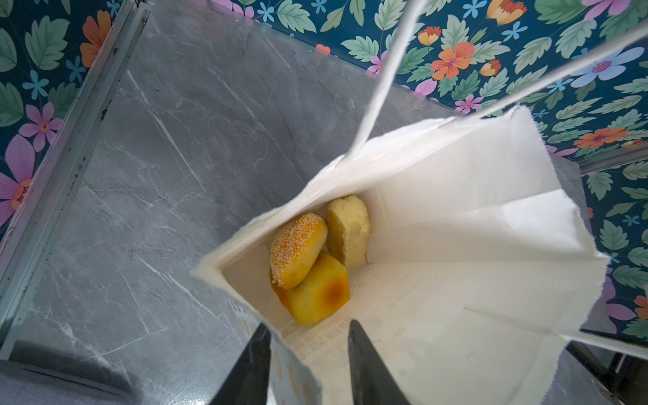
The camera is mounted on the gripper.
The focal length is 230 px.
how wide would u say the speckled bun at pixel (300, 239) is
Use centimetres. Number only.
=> 5.0
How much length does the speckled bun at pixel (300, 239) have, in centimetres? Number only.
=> 8.3
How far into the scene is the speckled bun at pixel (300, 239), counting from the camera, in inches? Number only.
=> 9.8
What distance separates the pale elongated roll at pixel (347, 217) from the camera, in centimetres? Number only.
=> 28.2
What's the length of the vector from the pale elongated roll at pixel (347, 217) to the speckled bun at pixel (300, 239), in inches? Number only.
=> 2.7
